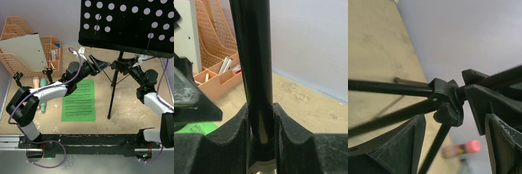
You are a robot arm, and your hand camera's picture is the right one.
Input: How long would a straight line from the leg hub at 447,99 to point 406,146 be? Measure in cm. Use a full sentence.
Output: The 3D distance between the leg hub at 447,99 and point 406,146 comes to 9.0 centimetres.
Input: how far apart point 412,102 and point 473,142
Measure in cm. Tell me briefly.
Output: The distance from point 412,102 to point 473,142 is 24.1 centimetres.
Input: Does the leg hub at 447,99 appear closer to the camera than point 412,102 in this picture? (Y/N)
Output: Y
Input: At what distance from the camera does point 473,142 appear? Measure in cm. Tell me briefly.
Output: The picture puts point 473,142 at a depth of 53.4 centimetres.
Input: Please tell me the depth of point 401,76 as seen from the camera. Measure in cm. Tell me briefly.
Output: From the lens, point 401,76 is about 54.2 centimetres away.
